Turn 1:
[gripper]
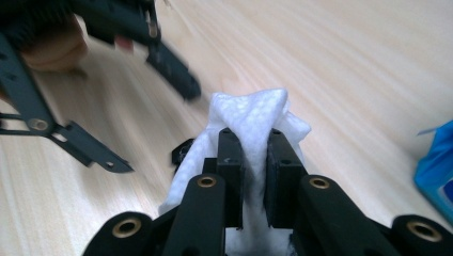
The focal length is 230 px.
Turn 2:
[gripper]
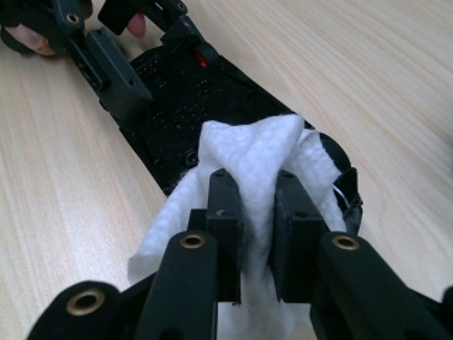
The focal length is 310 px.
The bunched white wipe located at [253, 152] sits 3 inches from the camera.
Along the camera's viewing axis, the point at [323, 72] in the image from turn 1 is 8 inches out.
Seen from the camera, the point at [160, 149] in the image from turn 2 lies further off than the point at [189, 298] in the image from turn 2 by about 4 inches.
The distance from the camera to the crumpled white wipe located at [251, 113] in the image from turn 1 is 3 inches.
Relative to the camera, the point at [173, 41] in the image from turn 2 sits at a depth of 7 inches.
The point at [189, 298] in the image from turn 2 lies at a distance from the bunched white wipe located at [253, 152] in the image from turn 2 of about 2 inches.
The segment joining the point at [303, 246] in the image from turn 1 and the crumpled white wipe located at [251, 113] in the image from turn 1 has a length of 2 inches.
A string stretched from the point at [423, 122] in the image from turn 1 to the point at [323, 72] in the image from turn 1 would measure 3 inches.
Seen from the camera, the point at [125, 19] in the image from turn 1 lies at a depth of 5 inches.
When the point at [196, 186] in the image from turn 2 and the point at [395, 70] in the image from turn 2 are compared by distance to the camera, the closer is the point at [196, 186] in the image from turn 2.
